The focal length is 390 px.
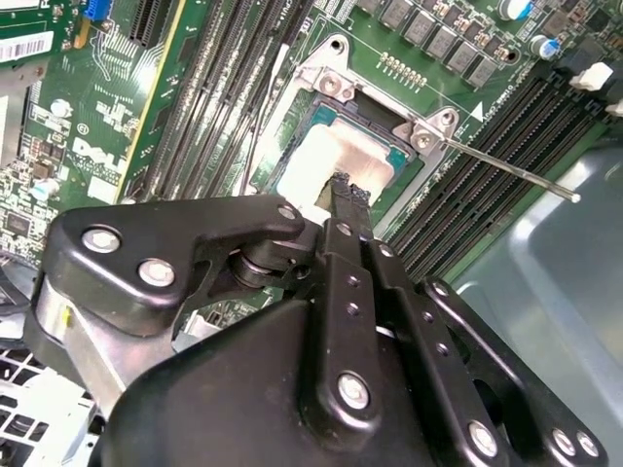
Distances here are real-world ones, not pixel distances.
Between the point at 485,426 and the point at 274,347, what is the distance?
4.0cm

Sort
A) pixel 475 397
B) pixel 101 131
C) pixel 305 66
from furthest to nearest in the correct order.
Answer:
pixel 101 131, pixel 305 66, pixel 475 397

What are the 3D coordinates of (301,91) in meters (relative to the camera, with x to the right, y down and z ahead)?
(-0.004, -0.058, 0.161)

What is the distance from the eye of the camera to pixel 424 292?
0.116 metres

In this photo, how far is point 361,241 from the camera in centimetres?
13.0

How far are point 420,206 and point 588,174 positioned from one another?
74mm

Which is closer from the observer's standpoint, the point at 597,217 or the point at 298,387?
the point at 298,387

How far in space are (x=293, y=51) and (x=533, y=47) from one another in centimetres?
9.3

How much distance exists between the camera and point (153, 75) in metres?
0.162

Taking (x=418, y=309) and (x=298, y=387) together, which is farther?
(x=418, y=309)

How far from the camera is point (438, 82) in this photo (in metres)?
0.157

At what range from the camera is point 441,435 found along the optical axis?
66 mm

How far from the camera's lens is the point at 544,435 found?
8.0 centimetres

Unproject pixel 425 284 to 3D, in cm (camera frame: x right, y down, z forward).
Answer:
(3.6, 1.6, 11.9)

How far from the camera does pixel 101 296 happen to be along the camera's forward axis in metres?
0.065

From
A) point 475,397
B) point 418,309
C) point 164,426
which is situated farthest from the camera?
point 418,309

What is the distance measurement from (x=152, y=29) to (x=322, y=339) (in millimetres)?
135

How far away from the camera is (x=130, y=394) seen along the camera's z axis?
0.174ft

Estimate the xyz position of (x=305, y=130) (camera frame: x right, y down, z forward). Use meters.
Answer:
(-0.002, -0.043, 0.166)

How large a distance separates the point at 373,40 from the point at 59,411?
0.884ft

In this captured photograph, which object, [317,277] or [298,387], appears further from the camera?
[317,277]

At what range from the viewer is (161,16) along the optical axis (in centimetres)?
14.5

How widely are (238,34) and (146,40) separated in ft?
0.114
